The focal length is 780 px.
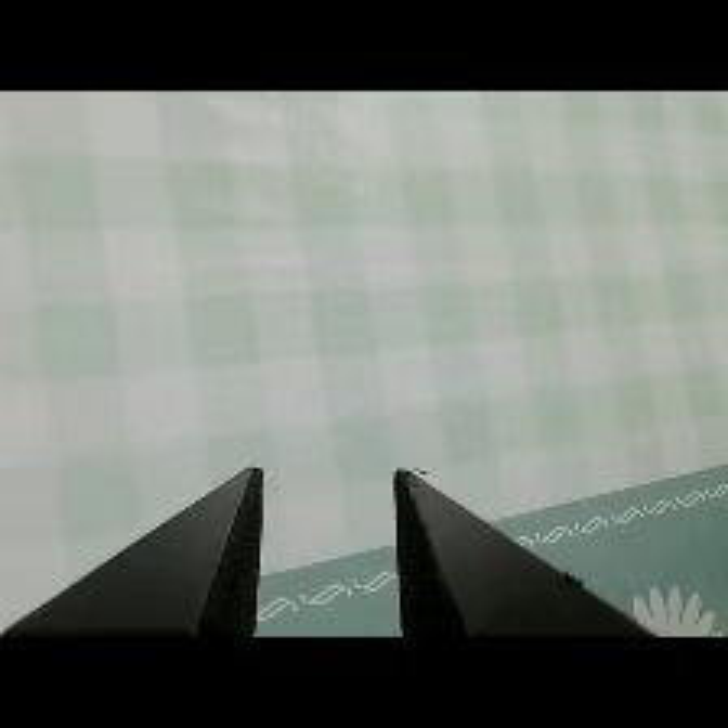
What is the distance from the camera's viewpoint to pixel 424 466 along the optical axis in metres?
0.48

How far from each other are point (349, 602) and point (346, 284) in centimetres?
18.7

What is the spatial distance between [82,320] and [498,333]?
0.882 feet

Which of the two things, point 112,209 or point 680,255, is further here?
point 680,255

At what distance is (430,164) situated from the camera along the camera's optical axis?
1.696 ft

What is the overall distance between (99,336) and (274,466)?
0.12 metres

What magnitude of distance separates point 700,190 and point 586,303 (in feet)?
0.58

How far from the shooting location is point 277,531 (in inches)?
16.93

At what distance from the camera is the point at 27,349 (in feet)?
1.26

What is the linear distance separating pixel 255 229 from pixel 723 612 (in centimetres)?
44.5

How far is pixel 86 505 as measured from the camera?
1.263 ft

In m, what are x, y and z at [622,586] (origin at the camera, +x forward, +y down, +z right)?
(0.542, 0.146, 0.197)

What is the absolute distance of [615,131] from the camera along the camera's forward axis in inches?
23.92

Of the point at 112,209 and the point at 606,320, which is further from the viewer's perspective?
the point at 606,320

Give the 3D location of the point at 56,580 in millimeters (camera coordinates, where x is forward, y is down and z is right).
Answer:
(374, 98, -135)

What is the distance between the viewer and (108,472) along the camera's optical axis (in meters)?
0.39

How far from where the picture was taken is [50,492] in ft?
1.24

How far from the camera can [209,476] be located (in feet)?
1.37

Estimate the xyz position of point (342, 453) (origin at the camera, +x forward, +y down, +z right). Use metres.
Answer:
(0.456, 0.045, 0.002)

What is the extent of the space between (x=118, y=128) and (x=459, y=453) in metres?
0.28
